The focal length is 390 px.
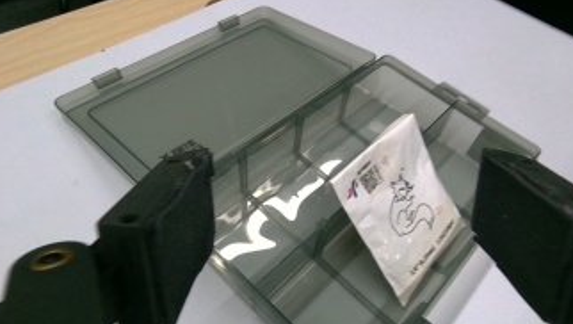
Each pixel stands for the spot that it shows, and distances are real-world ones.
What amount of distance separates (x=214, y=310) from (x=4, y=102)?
217 millimetres

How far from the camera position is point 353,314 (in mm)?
208

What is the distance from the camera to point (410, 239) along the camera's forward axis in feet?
0.705

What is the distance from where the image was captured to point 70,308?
59 mm

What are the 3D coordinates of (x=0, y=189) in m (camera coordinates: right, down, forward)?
(-0.171, 0.017, 0.246)

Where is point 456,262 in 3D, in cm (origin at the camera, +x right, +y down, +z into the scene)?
(8.9, 5.3, 19.4)

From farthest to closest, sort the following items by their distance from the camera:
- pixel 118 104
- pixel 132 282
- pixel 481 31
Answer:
pixel 481 31 → pixel 118 104 → pixel 132 282

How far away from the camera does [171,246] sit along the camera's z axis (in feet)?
0.252

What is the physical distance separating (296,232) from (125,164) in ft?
0.372

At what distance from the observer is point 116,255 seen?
0.235 feet

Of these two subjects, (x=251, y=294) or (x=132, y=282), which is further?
(x=251, y=294)

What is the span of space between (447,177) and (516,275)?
7.91 inches

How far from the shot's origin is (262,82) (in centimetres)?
31.4

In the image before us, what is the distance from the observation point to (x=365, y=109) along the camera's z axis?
0.310 metres

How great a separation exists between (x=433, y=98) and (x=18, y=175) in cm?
27.9

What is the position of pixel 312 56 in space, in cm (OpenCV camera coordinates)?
(2.3, -9.1, 33.4)

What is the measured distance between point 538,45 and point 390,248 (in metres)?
0.336

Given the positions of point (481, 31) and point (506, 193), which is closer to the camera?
point (506, 193)

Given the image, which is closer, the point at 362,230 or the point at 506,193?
the point at 506,193

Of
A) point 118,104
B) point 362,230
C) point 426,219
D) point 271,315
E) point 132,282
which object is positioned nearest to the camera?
point 132,282

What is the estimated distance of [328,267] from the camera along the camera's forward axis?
0.224 metres

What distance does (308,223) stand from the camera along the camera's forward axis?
242 mm

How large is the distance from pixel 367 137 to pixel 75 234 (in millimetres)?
201
